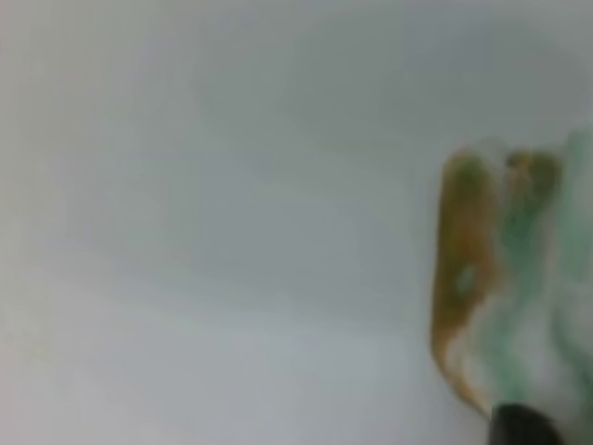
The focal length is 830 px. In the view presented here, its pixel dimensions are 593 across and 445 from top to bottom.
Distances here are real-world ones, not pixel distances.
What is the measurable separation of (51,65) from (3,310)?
5.2cm

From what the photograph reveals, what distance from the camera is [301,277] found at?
17.0 centimetres

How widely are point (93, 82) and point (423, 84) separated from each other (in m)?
0.07

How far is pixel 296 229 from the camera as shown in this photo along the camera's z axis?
17.1 cm

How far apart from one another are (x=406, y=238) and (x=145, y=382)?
6.1cm

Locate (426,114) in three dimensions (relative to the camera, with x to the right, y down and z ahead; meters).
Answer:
(0.027, -0.022, 0.172)

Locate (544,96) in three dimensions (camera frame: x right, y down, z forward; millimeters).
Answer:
(51, -26, 171)

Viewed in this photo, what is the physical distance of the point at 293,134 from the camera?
173mm

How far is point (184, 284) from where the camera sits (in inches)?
6.73

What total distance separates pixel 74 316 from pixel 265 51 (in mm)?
67

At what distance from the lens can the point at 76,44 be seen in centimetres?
17.7

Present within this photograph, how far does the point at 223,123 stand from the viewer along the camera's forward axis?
0.17m

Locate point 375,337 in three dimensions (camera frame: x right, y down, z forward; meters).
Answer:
(0.016, 0.023, 0.169)

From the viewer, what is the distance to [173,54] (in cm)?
17.6

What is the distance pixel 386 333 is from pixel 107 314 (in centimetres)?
5.7

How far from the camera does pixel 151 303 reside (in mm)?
171

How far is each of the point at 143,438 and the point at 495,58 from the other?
106 mm

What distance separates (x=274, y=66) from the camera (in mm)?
175
